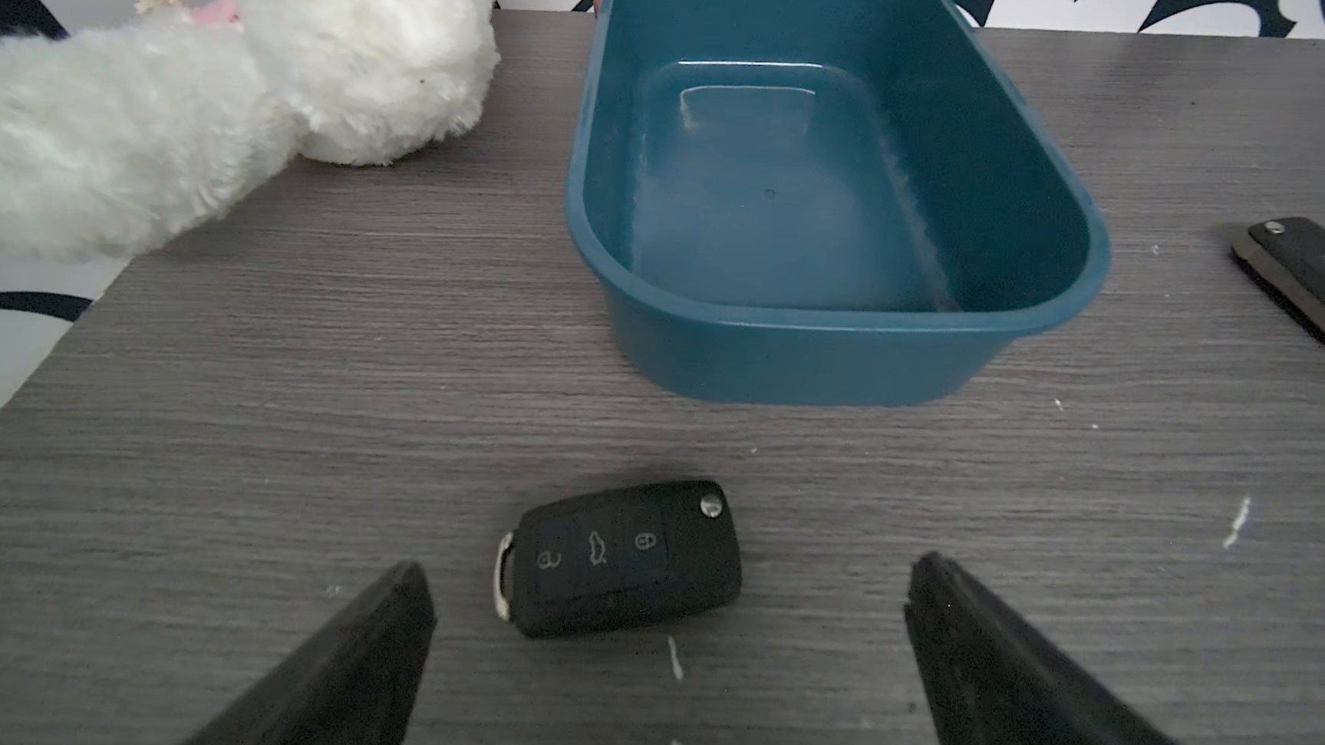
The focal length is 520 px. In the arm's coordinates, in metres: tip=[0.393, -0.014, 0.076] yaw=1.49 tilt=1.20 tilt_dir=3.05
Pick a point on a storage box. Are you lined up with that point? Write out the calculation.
Storage box: at (806, 351)
Spot straight below the gripper: (656, 661)
Offset right in the picture ≈ 0.043 m
Offset up in the picture ≈ 0.065 m
Picture right, in the arm's axes = (cos(yaw), sin(yaw)) = (cos(1.49), sin(1.49)) = (0.081, 0.997)
Picture up, in the arm's axes = (-sin(yaw), cos(yaw)) = (-0.997, 0.081)
Move = offset right × picture right + offset up × picture up = 0.043 × (0.081, 0.997) + 0.065 × (-0.997, 0.081) = (-0.061, 0.048) m
New position = tip + move = (0.393, -0.014) + (-0.061, 0.048) = (0.332, 0.034) m
Distance to move = √((-0.061)² + 0.048²) = 0.078 m
Lined up (within 0.02 m)? 0.078 ≥ 0.02, so no
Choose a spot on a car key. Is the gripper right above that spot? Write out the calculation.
Car key: at (621, 558)
Spot straight below the gripper: (656, 661)
Offset right in the picture ≈ -0.010 m
Offset up in the picture ≈ 0.020 m
Picture right, in the arm's axes = (cos(yaw), sin(yaw)) = (cos(1.49), sin(1.49)) = (0.081, 0.997)
Picture up, in the arm's axes = (-sin(yaw), cos(yaw)) = (-0.997, 0.081)
Move = offset right × picture right + offset up × picture up = -0.010 × (0.081, 0.997) + 0.020 × (-0.997, 0.081) = (-0.021, -0.008) m
New position = tip + move = (0.393, -0.014) + (-0.021, -0.008) = (0.372, -0.022) m
Distance to move = √((-0.021)² + (-0.008)²) = 0.022 m
Lined up (within 0.02 m)? 0.022 ≥ 0.02, so no
